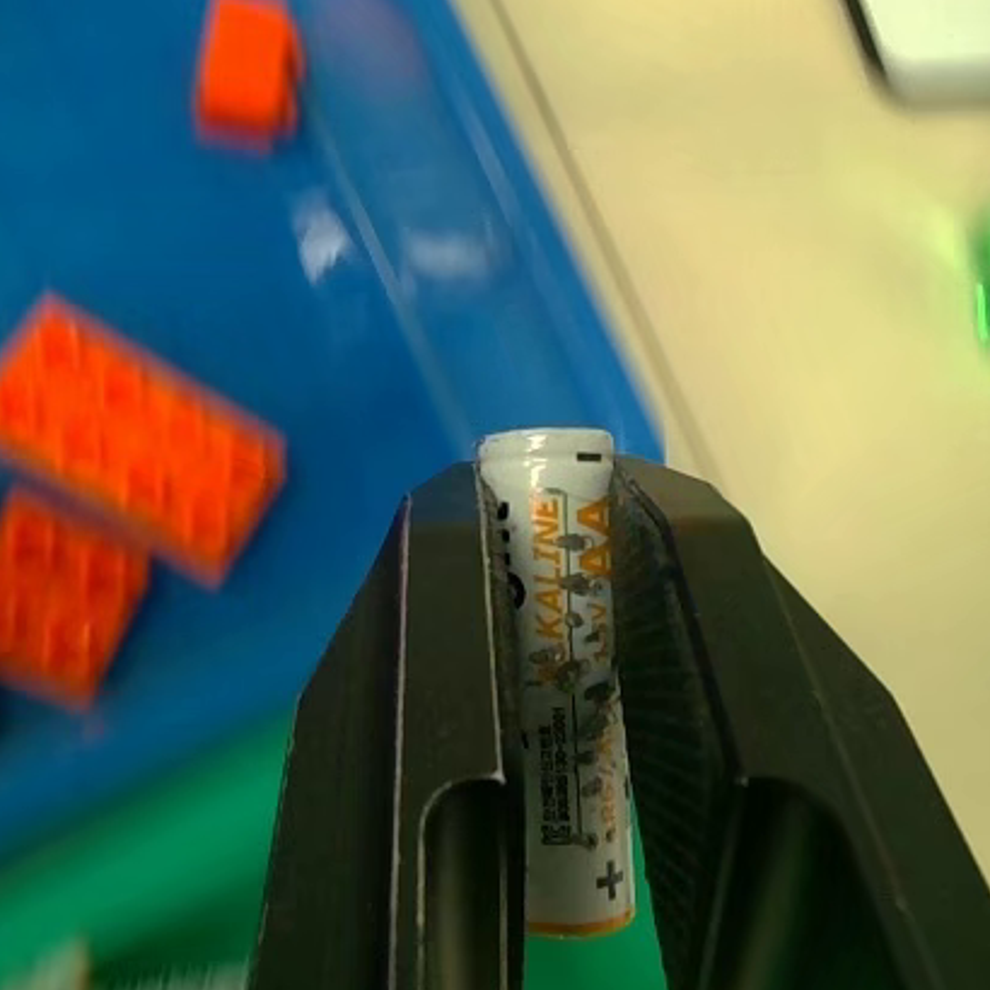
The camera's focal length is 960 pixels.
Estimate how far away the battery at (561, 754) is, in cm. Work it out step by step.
True size ≈ 4.7 cm
Opposite edges: (545, 431), (571, 935)
Apparent size = √((571 − 545)² + (935 − 431)²) = 505 px
Depth = focal length × true size ÷ apparent size = 960 × 4.7 ÷ 505 = 8.9 cm
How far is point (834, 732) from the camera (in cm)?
6.1
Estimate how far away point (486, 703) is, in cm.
6.2
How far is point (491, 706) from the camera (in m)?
0.062
